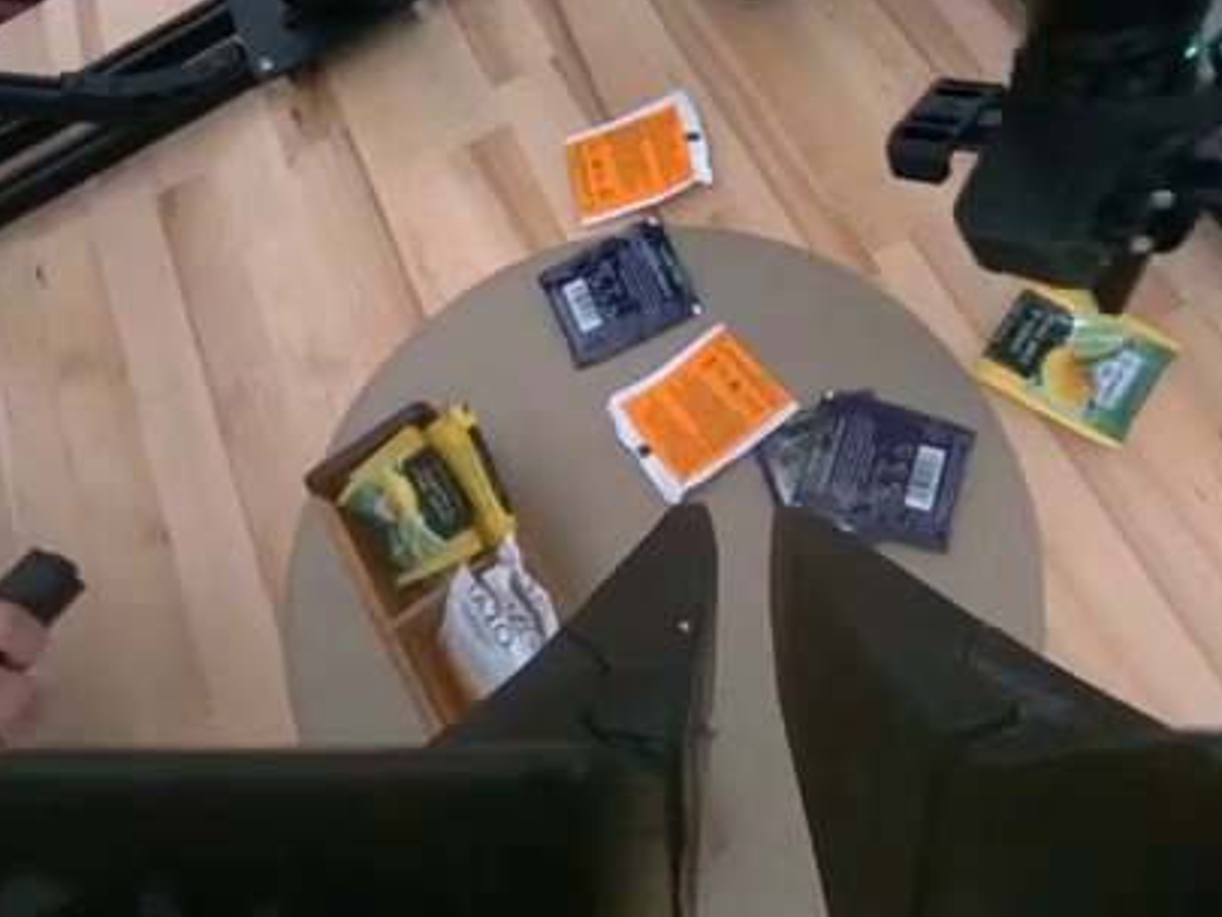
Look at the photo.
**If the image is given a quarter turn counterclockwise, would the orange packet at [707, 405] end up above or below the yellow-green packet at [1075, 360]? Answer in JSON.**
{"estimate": "below"}

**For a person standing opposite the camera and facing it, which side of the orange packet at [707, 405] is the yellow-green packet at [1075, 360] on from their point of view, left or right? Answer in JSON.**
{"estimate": "left"}

